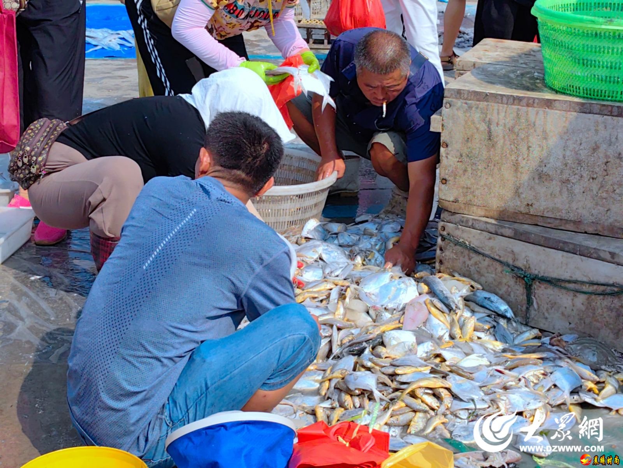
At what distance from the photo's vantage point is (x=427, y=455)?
218 centimetres

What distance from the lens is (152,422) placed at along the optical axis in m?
2.23

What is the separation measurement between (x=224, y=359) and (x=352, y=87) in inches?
96.5

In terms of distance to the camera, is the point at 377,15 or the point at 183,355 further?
the point at 377,15

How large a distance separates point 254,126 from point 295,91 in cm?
160

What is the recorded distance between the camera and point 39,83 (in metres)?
4.43

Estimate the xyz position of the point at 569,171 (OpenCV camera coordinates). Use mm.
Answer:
(1237, -297, 3275)

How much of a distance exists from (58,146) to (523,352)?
98.0 inches

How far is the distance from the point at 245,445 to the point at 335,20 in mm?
3836

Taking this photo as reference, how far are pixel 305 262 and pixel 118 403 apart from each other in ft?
6.28

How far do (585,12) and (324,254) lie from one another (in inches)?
77.6

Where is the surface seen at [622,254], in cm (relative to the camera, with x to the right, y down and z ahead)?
(142, 10, 313)

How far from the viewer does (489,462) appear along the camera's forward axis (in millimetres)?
2504

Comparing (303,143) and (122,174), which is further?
(303,143)

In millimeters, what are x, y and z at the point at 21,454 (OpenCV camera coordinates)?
(-1079, 819, 2551)

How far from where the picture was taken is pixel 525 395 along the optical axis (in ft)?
9.29

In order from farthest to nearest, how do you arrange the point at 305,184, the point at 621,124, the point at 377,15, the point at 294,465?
the point at 377,15, the point at 305,184, the point at 621,124, the point at 294,465

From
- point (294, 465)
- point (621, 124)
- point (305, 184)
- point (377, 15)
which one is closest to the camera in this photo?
point (294, 465)

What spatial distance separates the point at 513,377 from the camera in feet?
9.71

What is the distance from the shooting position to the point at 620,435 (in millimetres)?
2736

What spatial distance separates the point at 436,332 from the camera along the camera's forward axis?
10.9 ft

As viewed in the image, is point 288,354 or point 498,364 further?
point 498,364

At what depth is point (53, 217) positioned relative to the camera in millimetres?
3482
